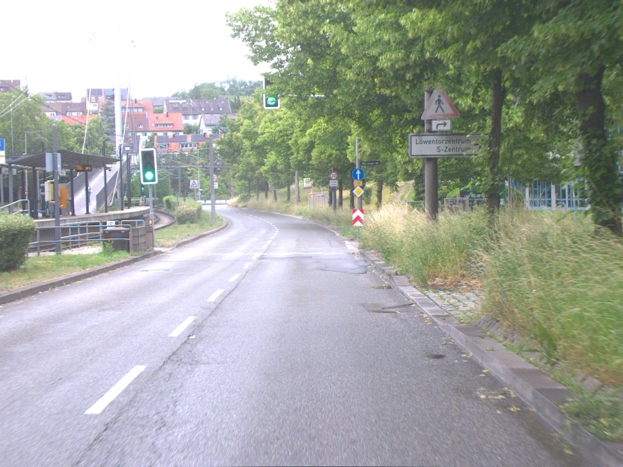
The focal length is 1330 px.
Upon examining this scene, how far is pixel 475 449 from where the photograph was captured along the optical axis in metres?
8.55

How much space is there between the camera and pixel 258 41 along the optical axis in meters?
36.6

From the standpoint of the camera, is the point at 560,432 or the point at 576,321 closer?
the point at 560,432

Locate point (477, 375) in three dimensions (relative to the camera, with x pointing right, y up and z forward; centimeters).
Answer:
(153, -130, 1230)

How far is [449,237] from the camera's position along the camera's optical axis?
25.4 m

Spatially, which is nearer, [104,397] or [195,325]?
[104,397]

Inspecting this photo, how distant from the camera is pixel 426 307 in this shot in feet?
67.5

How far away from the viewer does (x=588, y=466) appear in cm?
795

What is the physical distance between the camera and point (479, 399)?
10914 millimetres

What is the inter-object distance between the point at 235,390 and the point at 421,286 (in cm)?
1362

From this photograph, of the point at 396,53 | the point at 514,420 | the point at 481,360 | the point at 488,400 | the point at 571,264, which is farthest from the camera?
the point at 396,53

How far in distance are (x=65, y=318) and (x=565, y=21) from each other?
8.25 metres

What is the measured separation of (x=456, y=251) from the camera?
974 inches

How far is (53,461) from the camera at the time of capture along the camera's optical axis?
322 inches

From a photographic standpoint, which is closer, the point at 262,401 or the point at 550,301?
the point at 262,401

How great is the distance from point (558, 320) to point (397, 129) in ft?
84.4

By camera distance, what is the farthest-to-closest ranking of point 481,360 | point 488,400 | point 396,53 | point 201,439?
point 396,53
point 481,360
point 488,400
point 201,439

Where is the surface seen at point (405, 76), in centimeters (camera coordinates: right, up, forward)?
(178, 294, 2506)

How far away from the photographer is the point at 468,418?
977 cm

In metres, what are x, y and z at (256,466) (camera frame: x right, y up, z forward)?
(-0.33, -1.38, 7.97)

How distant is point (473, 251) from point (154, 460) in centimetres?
1750

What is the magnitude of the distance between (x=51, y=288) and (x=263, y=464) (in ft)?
55.3

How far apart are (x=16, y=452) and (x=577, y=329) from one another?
472cm
